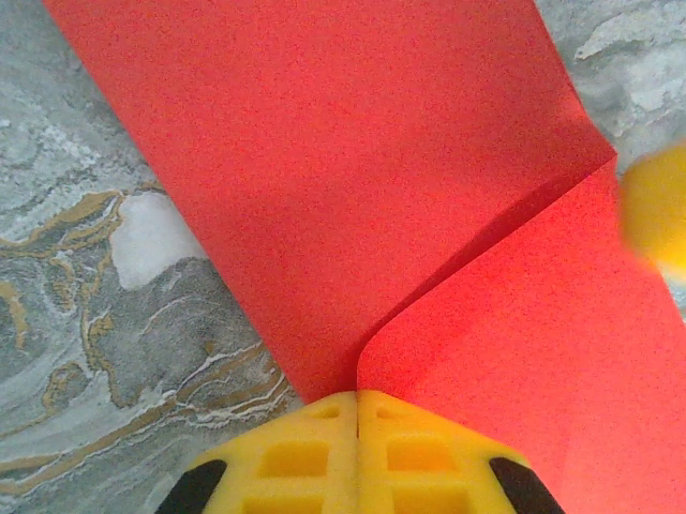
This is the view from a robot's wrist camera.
Would you say the spot at pixel column 604, row 245 or the spot at pixel column 368, row 471 is farther from the camera? Answer in a sentence.
=> Between the spot at pixel column 604, row 245 and the spot at pixel column 368, row 471, the object deeper in the scene is the spot at pixel column 604, row 245.
Work out how far the spot at pixel column 667, row 275 is from the camera's viewpoint. Answer in a sentence.
=> The camera is separated from the spot at pixel column 667, row 275 by 11.5 cm.
please estimate depth for the spot at pixel column 117, row 298
Answer in a sentence.
=> The spot at pixel column 117, row 298 is at a depth of 8.3 cm.
Depth to the spot at pixel column 624, row 421, please. Answer in a sentence.
=> The depth of the spot at pixel column 624, row 421 is 11.2 cm.
How far from the spot at pixel column 558, row 282 is the spot at pixel column 667, row 275? Answer in a sentence.
=> Between the spot at pixel column 667, row 275 and the spot at pixel column 558, row 282, the distance is 3.8 cm.
please estimate depth for the spot at pixel column 403, row 178
Answer in a sentence.
=> The spot at pixel column 403, row 178 lies at roughly 9.5 cm from the camera.
Check: the spot at pixel column 558, row 282 nearer than 5 cm to camera? Yes or no?
=> no
